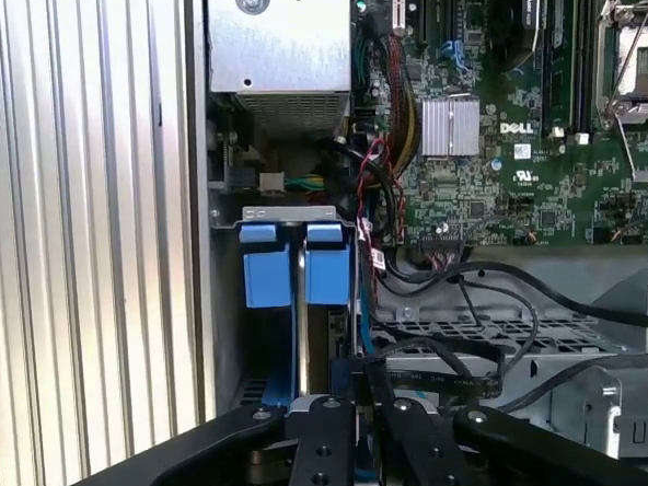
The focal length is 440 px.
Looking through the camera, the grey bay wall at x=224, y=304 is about 9 in away.
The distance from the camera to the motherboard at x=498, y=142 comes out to 13 in.
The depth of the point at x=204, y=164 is 7 in.
